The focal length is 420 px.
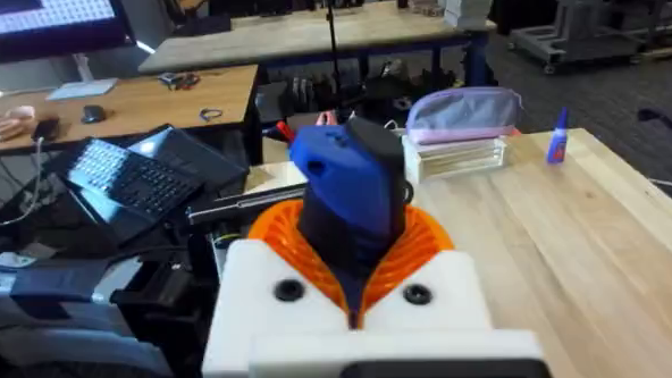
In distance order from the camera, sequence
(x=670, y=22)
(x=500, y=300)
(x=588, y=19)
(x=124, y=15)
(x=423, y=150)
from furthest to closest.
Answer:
(x=670, y=22)
(x=588, y=19)
(x=124, y=15)
(x=423, y=150)
(x=500, y=300)

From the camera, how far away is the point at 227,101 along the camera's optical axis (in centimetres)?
156.3

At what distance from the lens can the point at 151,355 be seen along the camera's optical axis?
40.3 cm

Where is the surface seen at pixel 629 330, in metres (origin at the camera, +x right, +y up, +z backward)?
(0.366, -0.177, -0.515)

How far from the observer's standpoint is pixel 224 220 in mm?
284

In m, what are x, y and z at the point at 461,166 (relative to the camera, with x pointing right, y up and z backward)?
(0.253, 0.046, -0.831)

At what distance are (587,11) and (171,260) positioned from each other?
3.821m

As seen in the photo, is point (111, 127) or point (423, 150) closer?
point (423, 150)

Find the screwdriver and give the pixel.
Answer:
(345, 190)

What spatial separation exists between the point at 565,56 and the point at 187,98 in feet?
9.512

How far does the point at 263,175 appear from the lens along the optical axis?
0.906m

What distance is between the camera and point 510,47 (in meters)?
3.897

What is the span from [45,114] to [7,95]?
418 millimetres

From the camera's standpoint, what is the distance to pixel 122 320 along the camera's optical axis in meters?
0.378

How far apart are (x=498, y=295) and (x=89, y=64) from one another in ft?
6.556

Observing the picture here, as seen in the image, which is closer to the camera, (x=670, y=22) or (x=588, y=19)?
(x=588, y=19)

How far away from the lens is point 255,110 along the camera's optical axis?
1.584 meters

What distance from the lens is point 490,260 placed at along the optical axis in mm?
636
